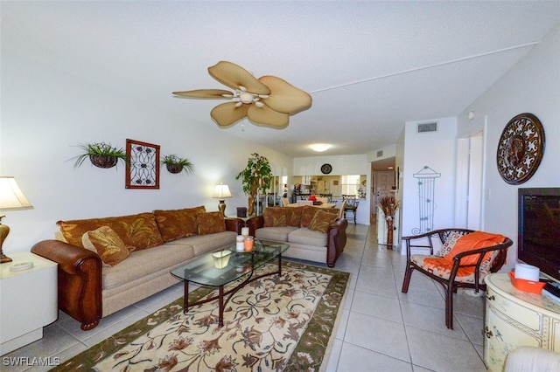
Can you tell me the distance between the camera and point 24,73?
6.77 feet

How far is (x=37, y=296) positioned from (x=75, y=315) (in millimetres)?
318

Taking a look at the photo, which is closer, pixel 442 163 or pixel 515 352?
pixel 515 352

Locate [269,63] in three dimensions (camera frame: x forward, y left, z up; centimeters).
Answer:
(206, 11, 124)

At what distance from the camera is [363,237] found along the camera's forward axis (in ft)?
17.2

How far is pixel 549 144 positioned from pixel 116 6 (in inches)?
137

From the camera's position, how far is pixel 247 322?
1852 mm

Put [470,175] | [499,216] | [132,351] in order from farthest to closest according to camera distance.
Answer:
[470,175]
[499,216]
[132,351]

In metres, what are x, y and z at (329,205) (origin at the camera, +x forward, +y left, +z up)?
(5.50, -1.34, -0.53)

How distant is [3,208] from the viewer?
1625mm

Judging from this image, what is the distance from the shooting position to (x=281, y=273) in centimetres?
292

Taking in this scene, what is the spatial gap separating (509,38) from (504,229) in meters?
1.85

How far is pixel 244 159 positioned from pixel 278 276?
334 centimetres

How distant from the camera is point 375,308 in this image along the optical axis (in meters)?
2.11

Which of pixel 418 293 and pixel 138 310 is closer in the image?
pixel 138 310

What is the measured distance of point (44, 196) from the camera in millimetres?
2205

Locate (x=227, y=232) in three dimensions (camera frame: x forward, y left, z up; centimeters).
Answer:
(351, 90, -81)

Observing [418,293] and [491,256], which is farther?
[418,293]

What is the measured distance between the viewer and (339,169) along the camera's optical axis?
25.3 feet

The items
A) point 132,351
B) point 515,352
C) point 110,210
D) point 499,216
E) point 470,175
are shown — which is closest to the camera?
point 515,352

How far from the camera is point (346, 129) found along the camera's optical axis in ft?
14.5

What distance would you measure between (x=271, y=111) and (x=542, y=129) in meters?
2.35

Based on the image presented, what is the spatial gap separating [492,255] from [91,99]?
4746mm
